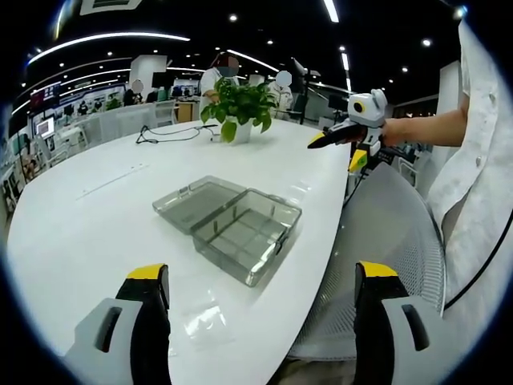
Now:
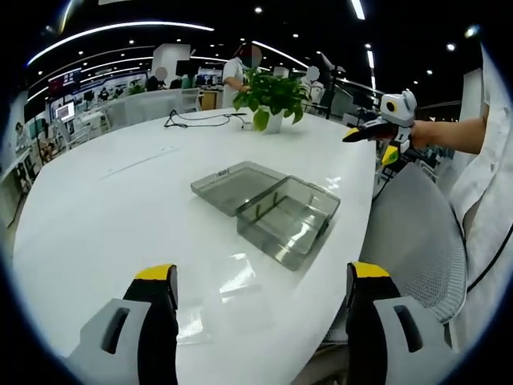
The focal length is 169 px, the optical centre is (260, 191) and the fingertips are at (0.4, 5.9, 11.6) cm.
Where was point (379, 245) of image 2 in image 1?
[348, 254]
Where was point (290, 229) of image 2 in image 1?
[250, 244]
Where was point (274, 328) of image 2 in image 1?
[234, 343]
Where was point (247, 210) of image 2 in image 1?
[203, 228]
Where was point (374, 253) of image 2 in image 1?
[346, 263]
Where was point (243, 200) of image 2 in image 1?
[199, 218]
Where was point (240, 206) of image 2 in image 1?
[194, 224]
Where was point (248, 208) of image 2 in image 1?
[204, 226]
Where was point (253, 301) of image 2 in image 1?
[211, 317]
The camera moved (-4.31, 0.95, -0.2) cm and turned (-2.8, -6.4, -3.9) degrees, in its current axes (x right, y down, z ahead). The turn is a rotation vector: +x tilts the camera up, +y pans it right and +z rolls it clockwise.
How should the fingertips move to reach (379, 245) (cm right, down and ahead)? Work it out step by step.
Match in image 1: (348, 254)
Lens distortion: too large to triangulate
Estimated depth: about 24.8 cm
Right of the camera: about 22.4 cm
Down from the camera: about 10.0 cm
Offset = (right, down, depth) - fingertips = (22.4, 10.0, 24.8) - (0.4, 5.9, 11.6) = (22.0, 4.1, 13.2) cm
Would closing now pinch that exact spot? no
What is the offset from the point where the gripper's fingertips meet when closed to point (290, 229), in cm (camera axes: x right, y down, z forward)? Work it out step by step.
Match in image 1: (250, 244)
Lens distortion: too large to triangulate
Estimated depth: about 27.8 cm
Right of the camera: about 5.1 cm
Down from the camera: about 6.4 cm
Offset = (right, down, depth) - fingertips = (5.1, 6.4, 27.8) - (0.4, 5.9, 11.6) = (4.7, 0.5, 16.2) cm
Would closing now pinch that exact spot? no
